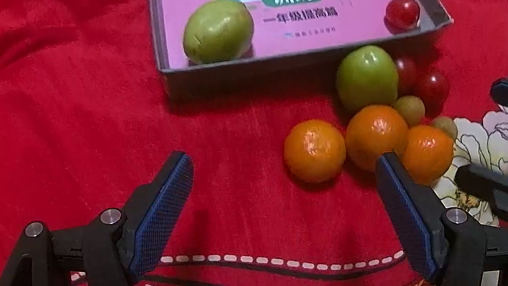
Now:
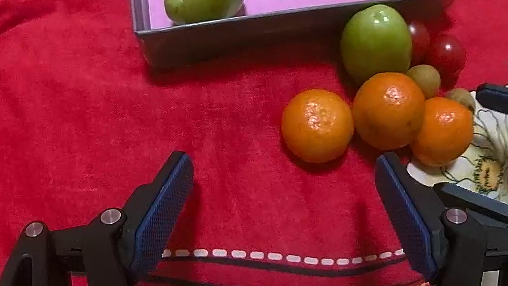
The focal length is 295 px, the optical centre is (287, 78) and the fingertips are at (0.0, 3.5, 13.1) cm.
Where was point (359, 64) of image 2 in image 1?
[352, 97]
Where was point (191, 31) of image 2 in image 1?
[208, 71]
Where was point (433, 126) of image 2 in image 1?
[416, 151]
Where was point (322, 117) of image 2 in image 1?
[318, 144]
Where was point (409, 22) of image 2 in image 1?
[397, 59]
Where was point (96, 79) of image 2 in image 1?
[120, 109]
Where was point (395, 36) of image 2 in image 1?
[383, 73]
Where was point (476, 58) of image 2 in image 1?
[461, 87]
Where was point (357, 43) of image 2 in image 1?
[350, 80]
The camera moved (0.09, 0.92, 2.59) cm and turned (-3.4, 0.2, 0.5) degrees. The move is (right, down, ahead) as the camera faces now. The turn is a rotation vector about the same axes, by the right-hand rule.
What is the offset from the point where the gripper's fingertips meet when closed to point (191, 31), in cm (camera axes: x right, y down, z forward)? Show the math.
Match in image 1: (208, 71)
Lens distortion: too large to triangulate
Estimated depth ≈ 13.4 cm
Right of the camera ≈ -4.6 cm
Down from the camera ≈ -2.2 cm
From the fingertips = (right, down, depth) - fingertips = (-4.6, -2.2, 13.4) - (0.0, 3.5, 13.1) = (-4.6, -5.7, 0.3) cm
Would the fingertips close on that exact spot? no
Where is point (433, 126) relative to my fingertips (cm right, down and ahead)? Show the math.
Match in image 1: (416, 151)
Lens distortion: noticeable, but triangulation still works here
Corrected for the turn = (416, 151) rotated by (3.4, -0.2, -0.5) degrees = (414, 131)
Parallax in x = 414 - 433 = -19 px
Pixels from centre = 414 - 287 = 127 px
Depth = (focal length × move right - pixels from centre × move ahead) / parallax = (295 × 0.09 - 127 × 2.59) / (-19) = (26.55 - 328.93) / (-19) = -302.38 / (-19) = 15.9 cm
Right of the camera ≈ 8.7 cm
Down from the camera ≈ 2.9 cm
From the fingertips = (right, down, depth) - fingertips = (8.7, 2.9, 15.9) - (0.0, 3.5, 13.1) = (8.7, -0.6, 2.8) cm
Would the fingertips close on that exact spot? no
